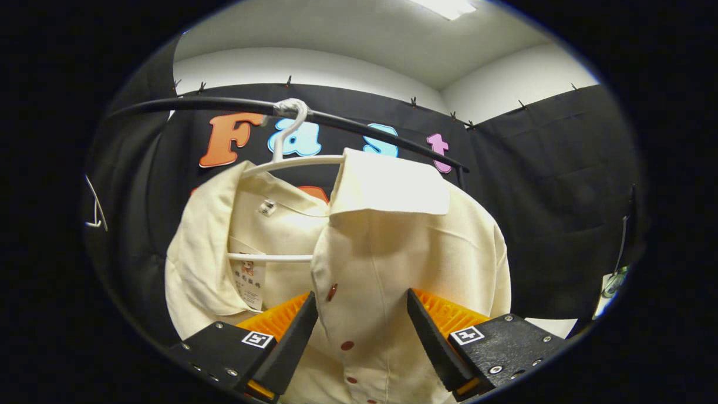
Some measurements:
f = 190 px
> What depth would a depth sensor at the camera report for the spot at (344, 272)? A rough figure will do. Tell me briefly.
The camera is 13cm from the spot at (344, 272).
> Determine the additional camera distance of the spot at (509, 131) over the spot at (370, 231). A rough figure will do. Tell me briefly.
Roughly 85cm farther from the camera.
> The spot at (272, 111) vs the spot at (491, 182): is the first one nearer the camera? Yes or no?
yes
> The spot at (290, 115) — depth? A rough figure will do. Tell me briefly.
Approximately 20cm.
